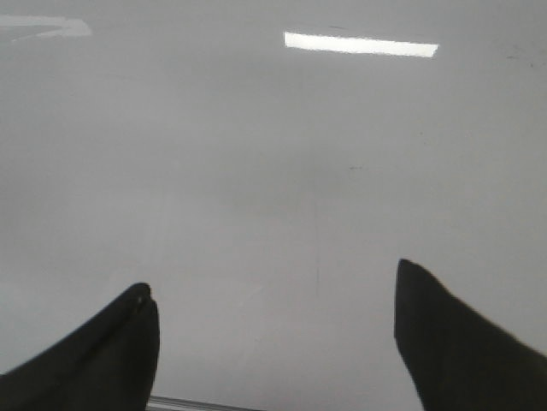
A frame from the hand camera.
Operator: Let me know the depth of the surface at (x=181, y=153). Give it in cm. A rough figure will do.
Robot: Approx. 34 centimetres.
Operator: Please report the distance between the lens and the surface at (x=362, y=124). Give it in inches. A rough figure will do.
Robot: Approx. 12 inches.
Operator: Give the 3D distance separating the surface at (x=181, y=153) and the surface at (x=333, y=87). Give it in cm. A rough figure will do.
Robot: Approx. 13 centimetres.
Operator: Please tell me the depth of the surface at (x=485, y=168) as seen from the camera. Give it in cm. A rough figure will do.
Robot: Approx. 31 centimetres.
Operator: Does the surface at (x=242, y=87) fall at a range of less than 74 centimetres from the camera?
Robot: Yes.
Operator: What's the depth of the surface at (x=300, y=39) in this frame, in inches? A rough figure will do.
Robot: Approx. 12 inches.
